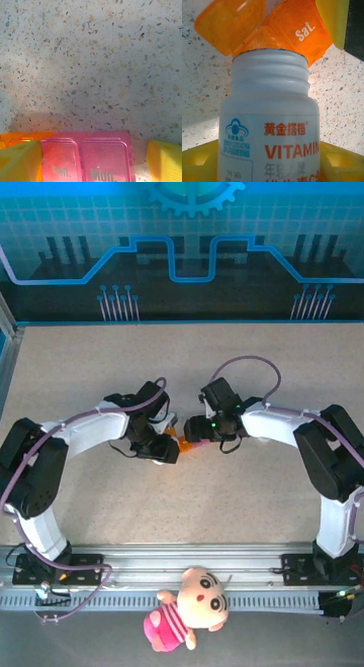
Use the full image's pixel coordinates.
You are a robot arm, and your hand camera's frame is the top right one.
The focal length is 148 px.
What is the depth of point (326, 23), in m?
0.069
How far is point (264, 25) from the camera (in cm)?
8.0
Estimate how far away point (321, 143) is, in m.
0.074
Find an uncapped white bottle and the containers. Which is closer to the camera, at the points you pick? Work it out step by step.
Uncapped white bottle: pixel (269, 125), depth: about 5.0 cm
Containers: pixel (297, 36), depth: about 8.4 cm
Compare the depths: 5.0 < 8.4
Closer: uncapped white bottle
